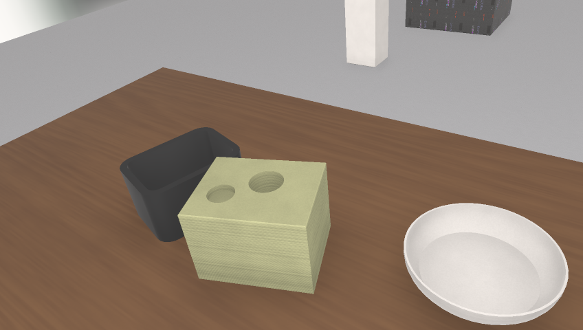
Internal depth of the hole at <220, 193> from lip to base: 0.5 cm
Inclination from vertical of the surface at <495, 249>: 90°
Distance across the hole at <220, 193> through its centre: 1.7 cm
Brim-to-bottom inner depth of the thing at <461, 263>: 1.6 cm
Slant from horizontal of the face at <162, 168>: 90°
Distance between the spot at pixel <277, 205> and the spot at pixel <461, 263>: 11.3 cm
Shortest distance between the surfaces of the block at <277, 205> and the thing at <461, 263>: 4.9 cm
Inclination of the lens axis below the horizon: 35°
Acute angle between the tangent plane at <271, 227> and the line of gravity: 1°
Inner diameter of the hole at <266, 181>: 2.1 cm
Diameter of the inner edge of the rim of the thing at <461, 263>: 8.0 cm
